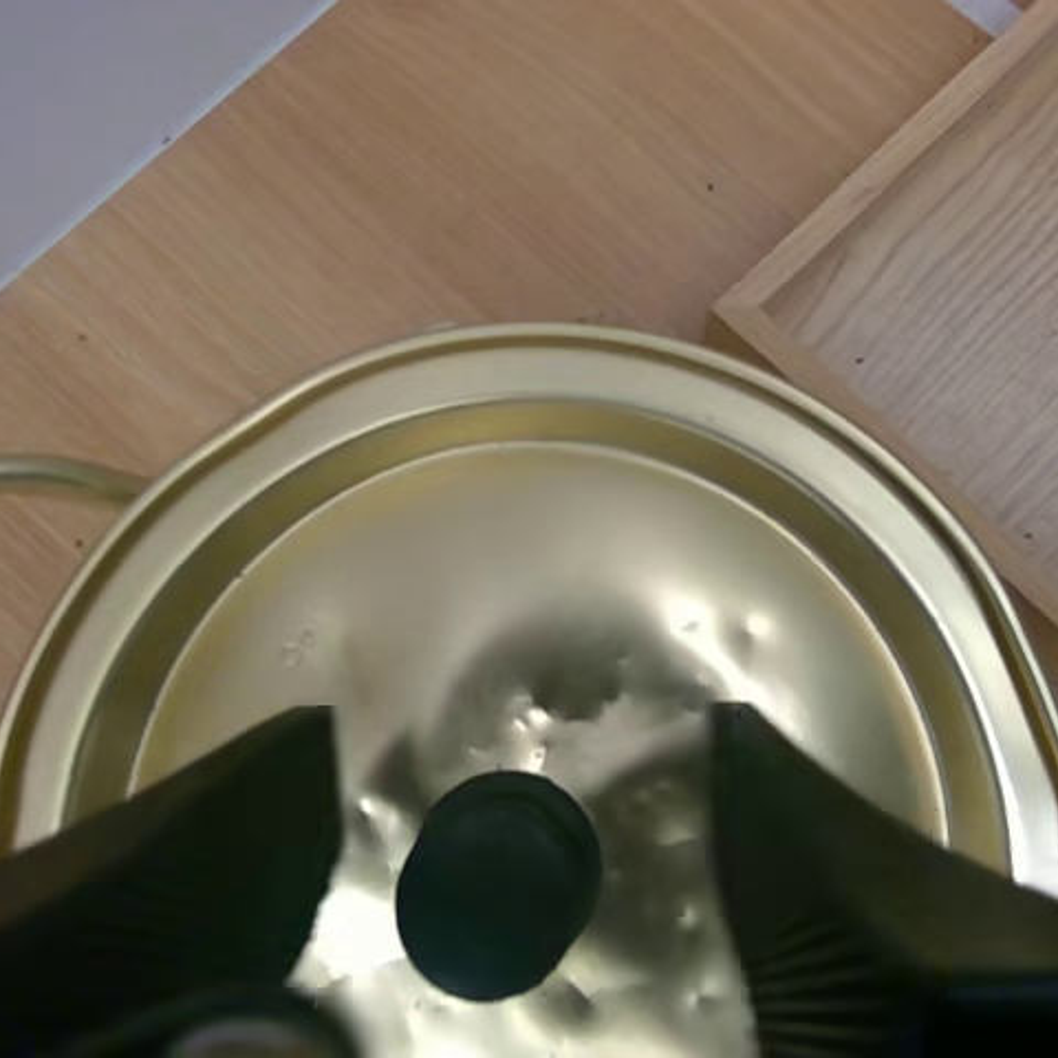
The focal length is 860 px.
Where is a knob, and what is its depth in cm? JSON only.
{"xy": [501, 880], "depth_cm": 10.4}
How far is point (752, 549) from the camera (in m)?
0.141
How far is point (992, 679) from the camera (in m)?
0.132
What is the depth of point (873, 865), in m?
0.071
